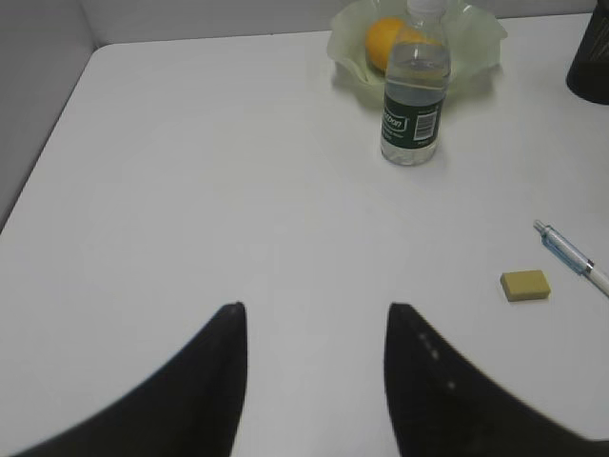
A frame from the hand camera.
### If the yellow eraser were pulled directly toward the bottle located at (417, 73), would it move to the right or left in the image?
left

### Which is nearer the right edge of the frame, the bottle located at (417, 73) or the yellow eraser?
the yellow eraser

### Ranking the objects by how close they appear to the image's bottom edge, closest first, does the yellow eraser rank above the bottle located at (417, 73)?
yes

